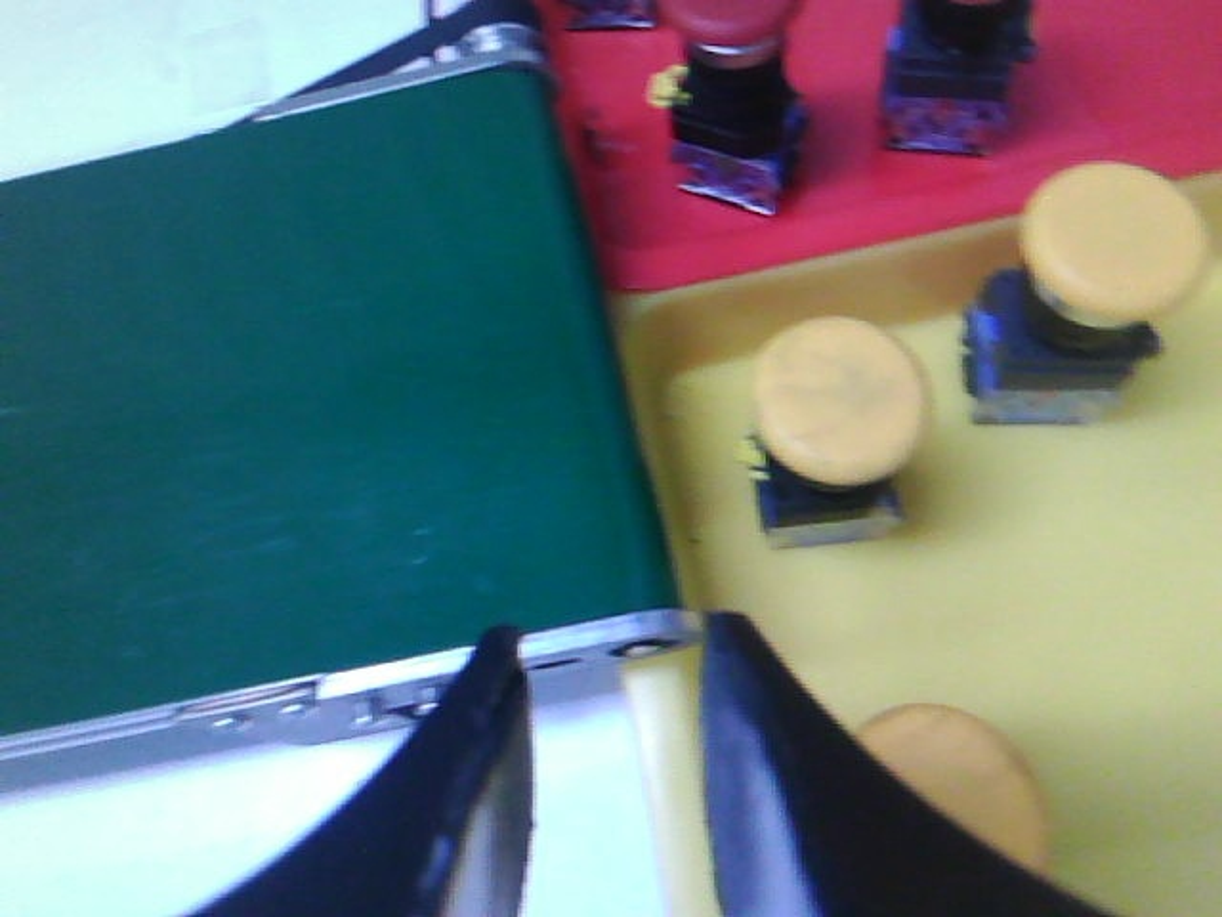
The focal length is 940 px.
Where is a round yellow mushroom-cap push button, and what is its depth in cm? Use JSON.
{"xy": [842, 390], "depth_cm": 20.1}
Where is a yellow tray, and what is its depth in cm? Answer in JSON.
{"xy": [1041, 597], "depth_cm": 25.5}
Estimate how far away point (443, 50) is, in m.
0.259
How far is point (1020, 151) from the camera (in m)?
0.304
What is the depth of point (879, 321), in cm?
28.6
